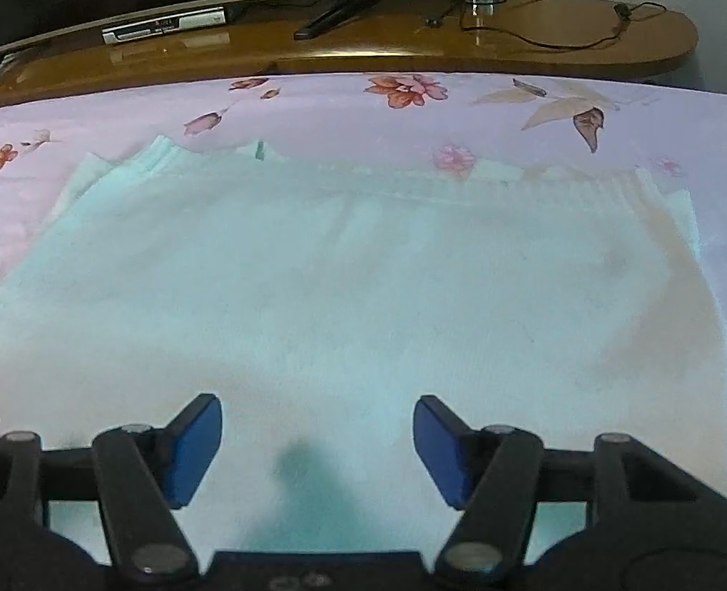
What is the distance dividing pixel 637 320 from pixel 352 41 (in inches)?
26.15

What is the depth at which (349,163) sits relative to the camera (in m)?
0.343

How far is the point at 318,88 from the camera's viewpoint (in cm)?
43.5

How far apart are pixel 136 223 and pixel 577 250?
0.258 metres

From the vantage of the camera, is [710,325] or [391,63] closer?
[710,325]

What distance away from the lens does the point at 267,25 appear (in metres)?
0.836

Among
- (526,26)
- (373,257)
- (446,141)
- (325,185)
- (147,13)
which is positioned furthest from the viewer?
(147,13)

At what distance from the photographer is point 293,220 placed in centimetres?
29.7

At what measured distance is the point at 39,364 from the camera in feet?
0.755

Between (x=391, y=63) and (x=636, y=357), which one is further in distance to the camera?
(x=391, y=63)

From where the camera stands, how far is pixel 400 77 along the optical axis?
0.438 metres

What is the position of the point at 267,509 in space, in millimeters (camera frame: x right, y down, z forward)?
(-33, 77, 178)

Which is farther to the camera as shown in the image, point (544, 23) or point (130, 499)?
point (544, 23)

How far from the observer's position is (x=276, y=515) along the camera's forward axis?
0.580 feet

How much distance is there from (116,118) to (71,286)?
0.239 m

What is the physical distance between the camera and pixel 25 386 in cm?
22.0

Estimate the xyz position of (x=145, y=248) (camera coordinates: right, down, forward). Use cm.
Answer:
(-12.5, -2.7, 29.0)

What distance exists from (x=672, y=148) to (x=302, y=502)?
349 millimetres

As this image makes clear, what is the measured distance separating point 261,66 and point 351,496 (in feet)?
2.356

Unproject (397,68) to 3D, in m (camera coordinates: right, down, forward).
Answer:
(0.051, -0.321, 0.711)

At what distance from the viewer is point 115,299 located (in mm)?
261

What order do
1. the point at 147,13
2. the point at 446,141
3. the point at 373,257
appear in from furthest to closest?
the point at 147,13
the point at 446,141
the point at 373,257

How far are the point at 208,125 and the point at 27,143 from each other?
19.8 centimetres
